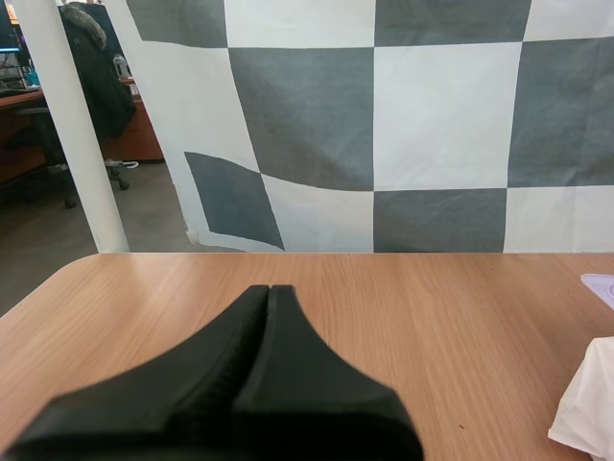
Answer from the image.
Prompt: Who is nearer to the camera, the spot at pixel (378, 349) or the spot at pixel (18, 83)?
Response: spot at pixel (378, 349)

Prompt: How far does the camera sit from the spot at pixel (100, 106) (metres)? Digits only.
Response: 2.47

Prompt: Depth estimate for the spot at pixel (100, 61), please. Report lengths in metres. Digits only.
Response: 2.40

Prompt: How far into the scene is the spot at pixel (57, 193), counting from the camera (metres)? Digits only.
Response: 2.62

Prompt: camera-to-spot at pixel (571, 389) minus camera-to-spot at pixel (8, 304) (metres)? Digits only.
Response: -1.24

